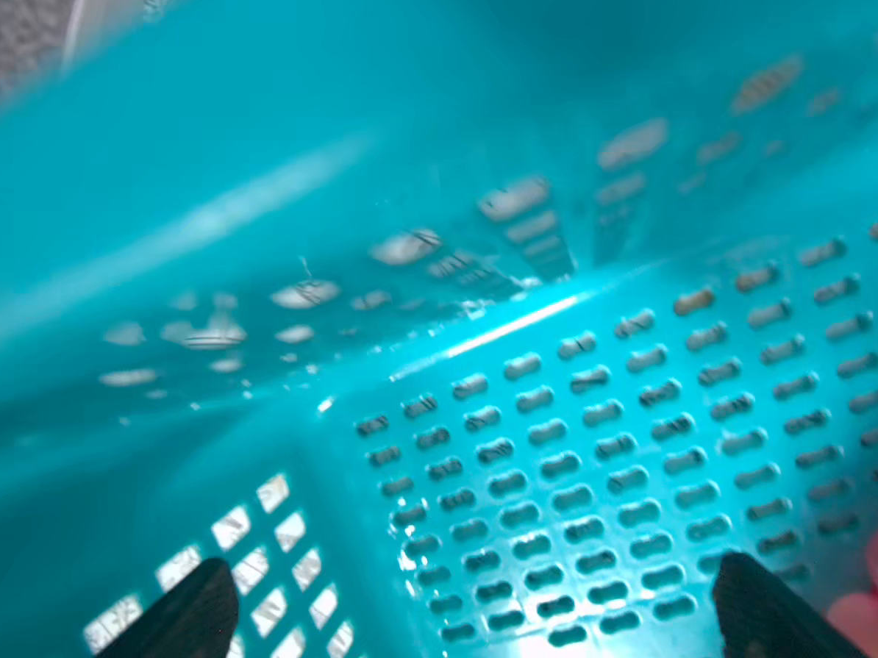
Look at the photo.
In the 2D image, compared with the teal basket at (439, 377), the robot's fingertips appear lower.
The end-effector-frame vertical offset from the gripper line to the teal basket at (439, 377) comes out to 5 mm up.
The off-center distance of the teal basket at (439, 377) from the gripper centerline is 8 mm to the left.
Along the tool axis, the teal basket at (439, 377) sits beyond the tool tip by 54 mm.
